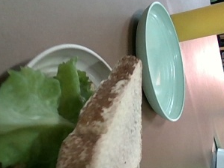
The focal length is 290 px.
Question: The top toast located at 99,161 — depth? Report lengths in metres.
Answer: 0.145 m

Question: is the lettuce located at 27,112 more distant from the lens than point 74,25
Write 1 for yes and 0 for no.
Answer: 0

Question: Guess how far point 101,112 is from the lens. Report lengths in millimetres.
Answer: 167 mm

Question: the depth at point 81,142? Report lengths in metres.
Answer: 0.151 m

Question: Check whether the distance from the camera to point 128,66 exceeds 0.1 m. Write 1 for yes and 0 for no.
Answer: 1

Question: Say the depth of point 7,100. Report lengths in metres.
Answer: 0.157 m

